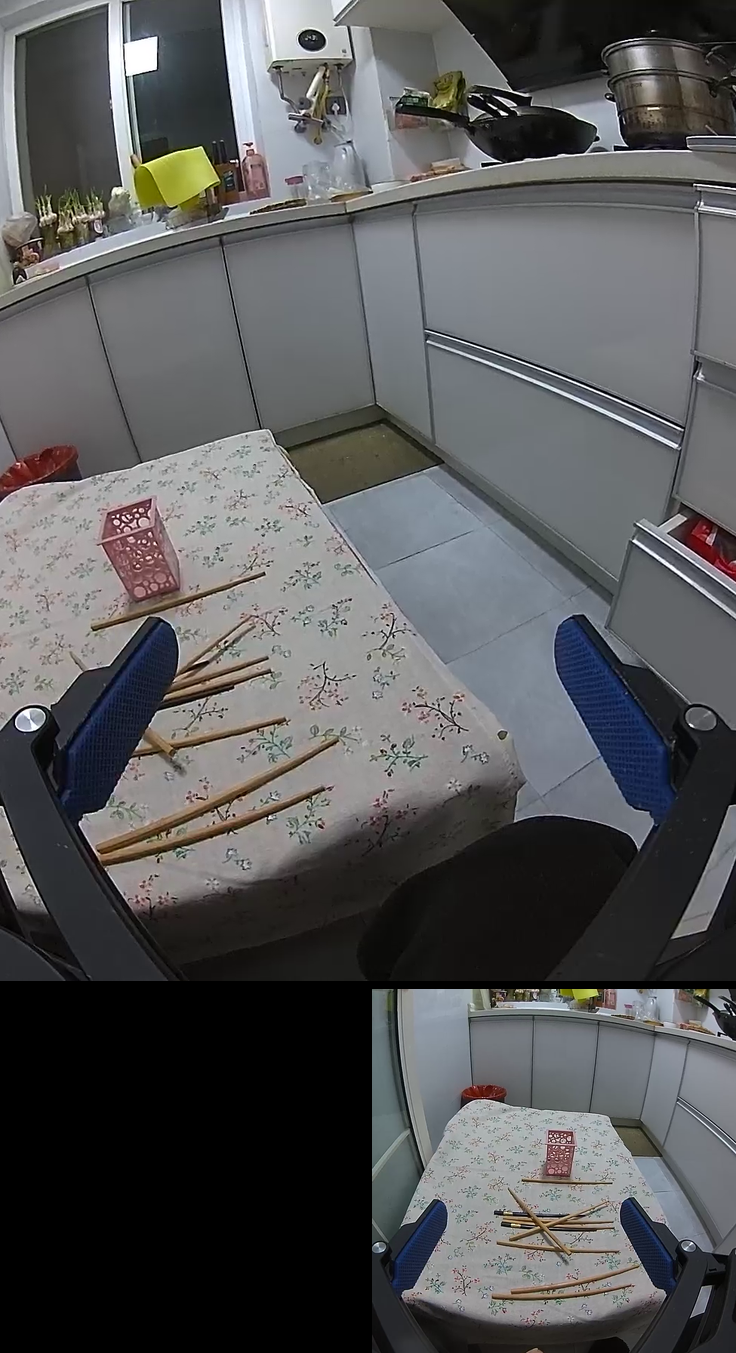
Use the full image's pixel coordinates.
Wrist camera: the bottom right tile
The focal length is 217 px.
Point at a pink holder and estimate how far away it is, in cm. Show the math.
Location: (561, 1152)
Opposite edges: (558, 1176), (562, 1129)
Apparent span = sqrt((562 - 558)^2 + (1176 - 1129)^2) = 47 px
Actual span: about 12.4 cm
Distance = focal length * actual span / apparent span = 217 * 12.4 / 47 = 57.3 cm
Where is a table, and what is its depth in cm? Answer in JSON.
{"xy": [468, 1149], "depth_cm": 65.0}
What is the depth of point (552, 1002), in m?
1.54
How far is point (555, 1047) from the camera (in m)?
1.22
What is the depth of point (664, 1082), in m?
1.09
